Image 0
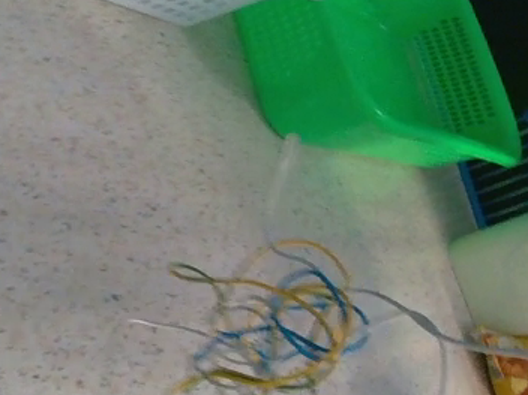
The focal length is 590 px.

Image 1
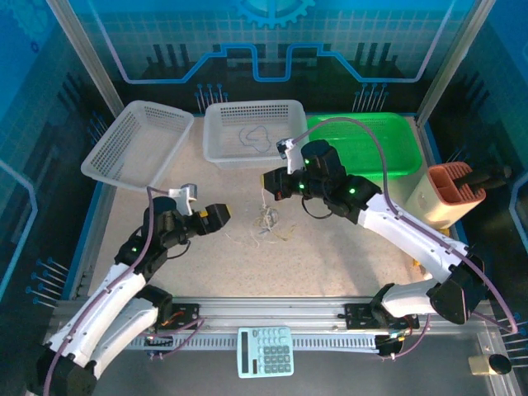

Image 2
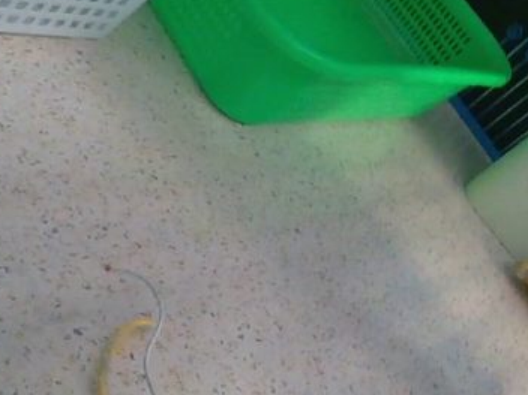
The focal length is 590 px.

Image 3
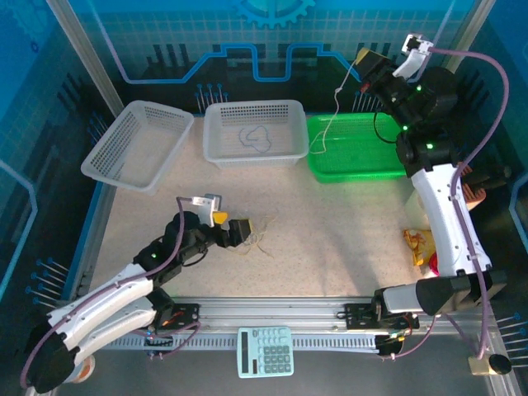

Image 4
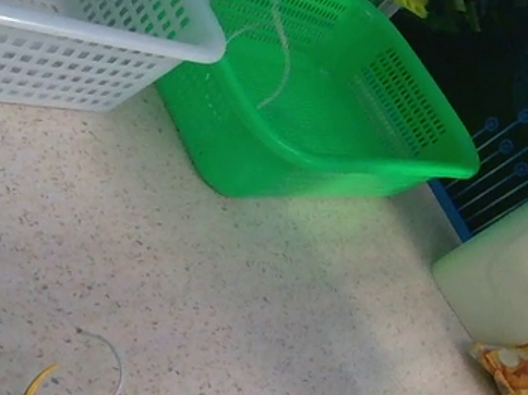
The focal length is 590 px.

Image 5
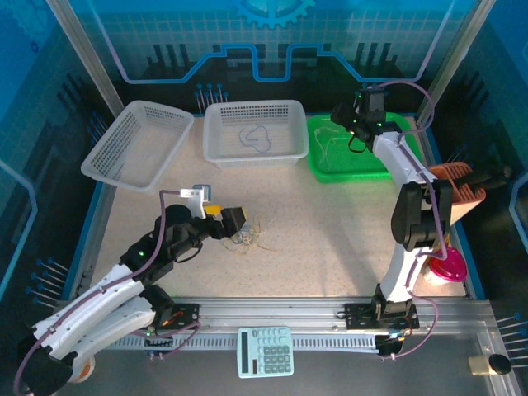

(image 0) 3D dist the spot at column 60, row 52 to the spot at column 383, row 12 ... 19.1 in
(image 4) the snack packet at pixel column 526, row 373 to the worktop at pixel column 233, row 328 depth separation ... 6.4 in
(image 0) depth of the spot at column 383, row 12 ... 28.8 in
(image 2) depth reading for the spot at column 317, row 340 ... 14.2 in
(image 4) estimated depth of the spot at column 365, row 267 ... 22.5 in
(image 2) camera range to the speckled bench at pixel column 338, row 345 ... 14.6 in
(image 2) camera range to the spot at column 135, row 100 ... 15.6 in
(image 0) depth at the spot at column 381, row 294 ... 20.3 in
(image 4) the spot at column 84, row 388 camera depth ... 12.2 in
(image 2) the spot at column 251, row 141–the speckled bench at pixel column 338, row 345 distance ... 6.6 in
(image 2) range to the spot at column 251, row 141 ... 17.6 in
